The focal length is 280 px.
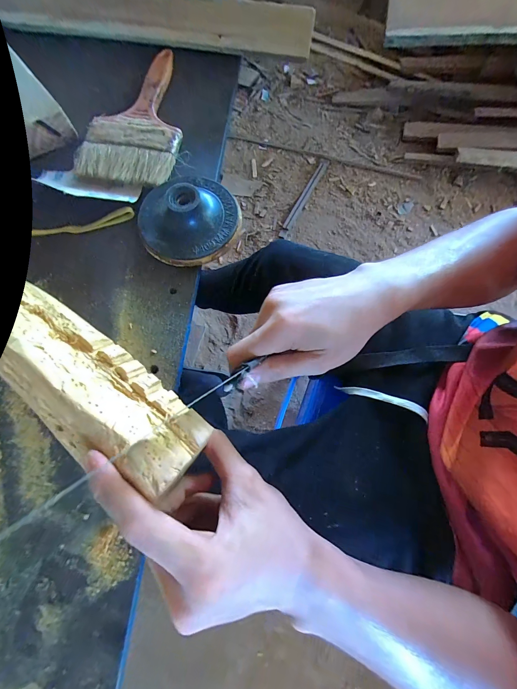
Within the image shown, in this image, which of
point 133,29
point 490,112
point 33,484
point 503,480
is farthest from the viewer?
point 490,112

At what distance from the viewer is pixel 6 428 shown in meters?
0.210

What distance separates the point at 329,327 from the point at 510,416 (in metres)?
0.189

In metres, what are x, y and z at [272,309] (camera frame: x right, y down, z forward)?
(0.010, -0.027, 0.214)

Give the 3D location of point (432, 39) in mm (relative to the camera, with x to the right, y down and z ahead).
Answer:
(607, -1064, 983)

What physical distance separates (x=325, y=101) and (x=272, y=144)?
36.6cm

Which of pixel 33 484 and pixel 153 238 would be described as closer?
pixel 33 484

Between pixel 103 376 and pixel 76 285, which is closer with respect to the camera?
pixel 103 376

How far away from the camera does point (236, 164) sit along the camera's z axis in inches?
50.44

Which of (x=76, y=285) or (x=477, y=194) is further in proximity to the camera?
(x=477, y=194)

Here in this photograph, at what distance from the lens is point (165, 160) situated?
0.266 metres

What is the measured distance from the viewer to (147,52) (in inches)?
13.19

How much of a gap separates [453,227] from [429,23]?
2.304 feet

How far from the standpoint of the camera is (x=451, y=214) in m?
1.151

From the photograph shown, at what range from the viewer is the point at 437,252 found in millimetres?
267

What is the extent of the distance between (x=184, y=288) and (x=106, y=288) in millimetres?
68

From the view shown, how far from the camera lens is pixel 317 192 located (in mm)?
1207

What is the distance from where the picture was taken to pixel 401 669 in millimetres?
187

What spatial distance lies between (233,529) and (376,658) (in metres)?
0.138

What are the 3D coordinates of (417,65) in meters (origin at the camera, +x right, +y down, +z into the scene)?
(0.693, -1.217, 1.229)

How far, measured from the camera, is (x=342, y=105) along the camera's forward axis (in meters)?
1.335

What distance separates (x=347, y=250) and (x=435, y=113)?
0.745 metres

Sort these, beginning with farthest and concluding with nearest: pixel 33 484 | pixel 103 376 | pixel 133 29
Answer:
pixel 133 29 → pixel 33 484 → pixel 103 376
